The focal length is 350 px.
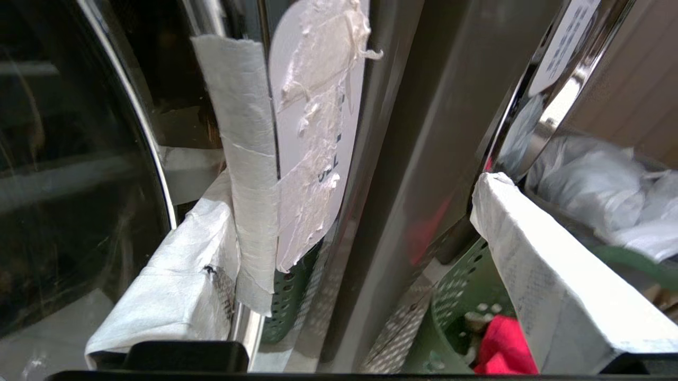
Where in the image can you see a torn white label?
(318, 133)

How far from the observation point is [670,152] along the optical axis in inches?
24.42

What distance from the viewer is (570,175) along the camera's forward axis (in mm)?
629
